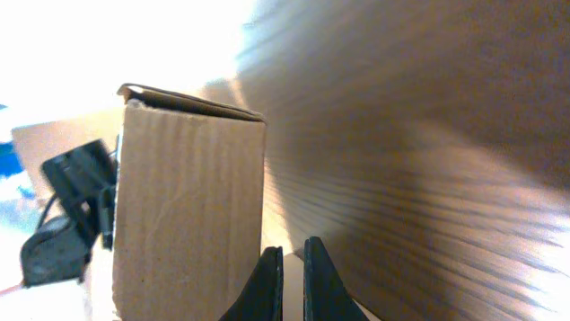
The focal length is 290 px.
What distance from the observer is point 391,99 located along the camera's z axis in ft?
0.35

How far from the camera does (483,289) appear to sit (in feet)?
0.32

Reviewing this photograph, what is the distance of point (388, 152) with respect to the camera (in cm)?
11.7

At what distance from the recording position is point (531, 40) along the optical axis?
0.06 meters

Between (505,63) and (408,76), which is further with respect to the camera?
(408,76)

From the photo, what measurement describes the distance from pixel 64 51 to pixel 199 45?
0.813 ft

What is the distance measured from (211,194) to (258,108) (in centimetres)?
15.5

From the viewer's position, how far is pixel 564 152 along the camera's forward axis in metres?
0.07

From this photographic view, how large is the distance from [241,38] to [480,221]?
0.20m

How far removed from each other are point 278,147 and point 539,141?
0.18m

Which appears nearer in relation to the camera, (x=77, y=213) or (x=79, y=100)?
(x=77, y=213)

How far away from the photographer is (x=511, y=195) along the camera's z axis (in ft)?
0.26

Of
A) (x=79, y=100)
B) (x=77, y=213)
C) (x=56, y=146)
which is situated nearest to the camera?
(x=77, y=213)

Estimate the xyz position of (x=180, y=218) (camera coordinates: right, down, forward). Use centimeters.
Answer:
(-3.5, 1.9, 9.6)

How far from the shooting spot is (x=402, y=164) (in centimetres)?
11.2

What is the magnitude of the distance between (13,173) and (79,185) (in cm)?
73.5

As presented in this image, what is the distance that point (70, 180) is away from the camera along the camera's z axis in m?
0.34

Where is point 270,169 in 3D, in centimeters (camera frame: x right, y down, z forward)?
(-1.3, 0.8, 27.3)

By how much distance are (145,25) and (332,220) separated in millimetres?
427

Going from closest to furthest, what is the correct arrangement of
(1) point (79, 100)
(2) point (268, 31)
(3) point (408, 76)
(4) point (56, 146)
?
(3) point (408, 76) → (2) point (268, 31) → (1) point (79, 100) → (4) point (56, 146)

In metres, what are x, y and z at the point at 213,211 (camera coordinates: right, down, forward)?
(-0.025, 0.018, 0.103)

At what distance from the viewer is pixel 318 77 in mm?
146

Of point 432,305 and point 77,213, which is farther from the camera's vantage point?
point 77,213
